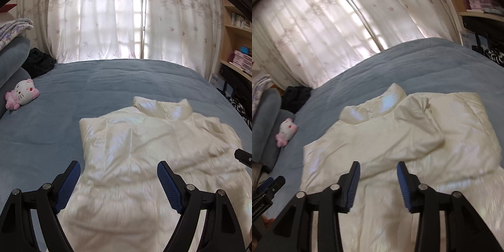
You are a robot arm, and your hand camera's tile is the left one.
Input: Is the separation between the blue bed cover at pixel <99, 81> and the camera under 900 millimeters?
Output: yes
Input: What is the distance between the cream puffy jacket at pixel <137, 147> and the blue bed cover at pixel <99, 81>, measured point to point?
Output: 512 millimeters
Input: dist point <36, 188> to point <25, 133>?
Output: 248 millimeters
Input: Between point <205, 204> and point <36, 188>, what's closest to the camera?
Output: point <205, 204>
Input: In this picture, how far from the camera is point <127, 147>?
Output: 252 millimeters
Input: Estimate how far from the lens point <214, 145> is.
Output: 256 millimeters
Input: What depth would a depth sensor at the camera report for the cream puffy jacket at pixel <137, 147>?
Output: 251 millimeters
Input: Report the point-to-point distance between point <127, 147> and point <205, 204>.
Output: 205 millimeters
